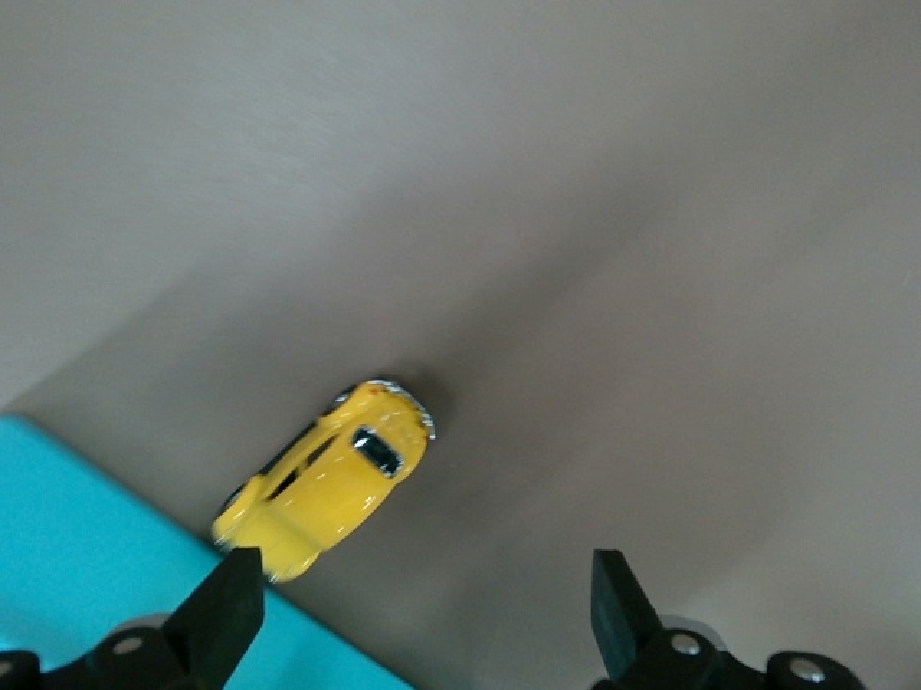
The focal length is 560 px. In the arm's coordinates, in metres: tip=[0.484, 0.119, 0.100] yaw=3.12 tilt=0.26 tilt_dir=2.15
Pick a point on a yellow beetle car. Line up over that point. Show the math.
Yellow beetle car: pixel (321, 488)
Spot straight below the gripper: (412, 436)
Offset right in the picture ~ -0.040 m
Offset up in the picture ~ -0.017 m
Picture right, in the arm's axes = (cos(yaw), sin(yaw)) = (cos(3.12), sin(3.12)) = (-1.000, 0.022)
Picture up, in the arm's axes = (-sin(yaw), cos(yaw)) = (-0.022, -1.000)
Move = offset right * picture right + offset up * picture up = -0.040 * (-1.000, 0.022) + (-0.017) * (-0.022, -1.000) = (0.040, 0.016) m
Target = tip + move = (0.484, 0.119) + (0.040, 0.016) = (0.524, 0.135) m
Length of the move = sqrt(0.040**2 + 0.016**2) = 0.043 m
Already lined up (within 0.02 m)? 0.043 >= 0.02, so no
